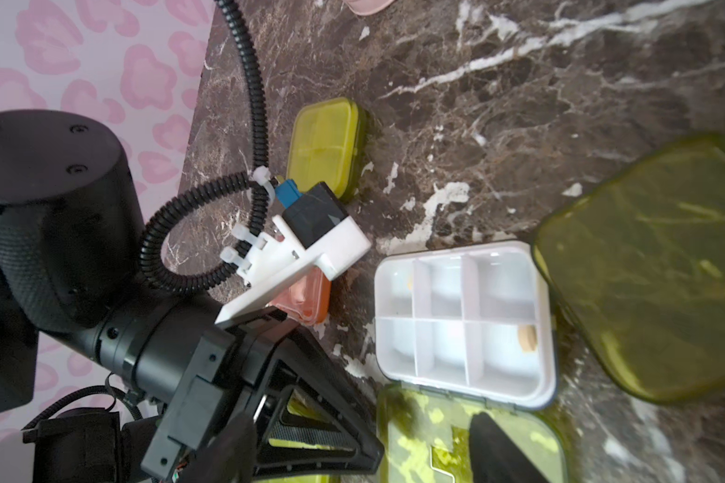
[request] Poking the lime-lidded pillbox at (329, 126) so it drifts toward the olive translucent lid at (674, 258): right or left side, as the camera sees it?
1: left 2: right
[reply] 1
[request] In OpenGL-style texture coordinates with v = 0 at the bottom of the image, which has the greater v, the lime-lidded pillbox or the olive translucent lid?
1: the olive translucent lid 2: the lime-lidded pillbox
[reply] 2
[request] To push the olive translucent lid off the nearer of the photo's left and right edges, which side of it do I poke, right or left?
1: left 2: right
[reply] 1
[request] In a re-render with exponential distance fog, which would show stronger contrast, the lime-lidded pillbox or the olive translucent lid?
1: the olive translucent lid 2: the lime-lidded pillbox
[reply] 1
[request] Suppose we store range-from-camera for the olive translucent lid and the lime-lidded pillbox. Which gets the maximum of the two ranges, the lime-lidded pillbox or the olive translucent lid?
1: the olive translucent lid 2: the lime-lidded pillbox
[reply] 2
